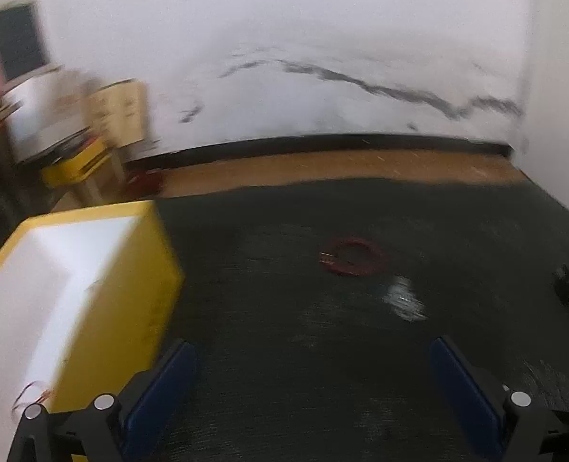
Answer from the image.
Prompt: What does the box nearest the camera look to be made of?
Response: It looks like cardboard or stiff paperboard.

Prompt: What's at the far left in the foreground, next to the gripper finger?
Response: an open box

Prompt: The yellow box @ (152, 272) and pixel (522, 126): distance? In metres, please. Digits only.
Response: 2.012

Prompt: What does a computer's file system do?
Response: It organizes how files are stored, named and found on a storage drive.

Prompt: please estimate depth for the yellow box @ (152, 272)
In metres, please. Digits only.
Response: 0.254

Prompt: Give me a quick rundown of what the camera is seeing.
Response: A dark tabletop fills most of the view, with a reddish ring-shaped item and a small shiny clear or silvery item lying on it. An open yellow box with a white inside is at the left, and dark gripper fingers show at the bottom edge. Behind the table is a pale wall with a dark crack-like streak.

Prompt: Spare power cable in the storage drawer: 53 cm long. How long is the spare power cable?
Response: 53 cm

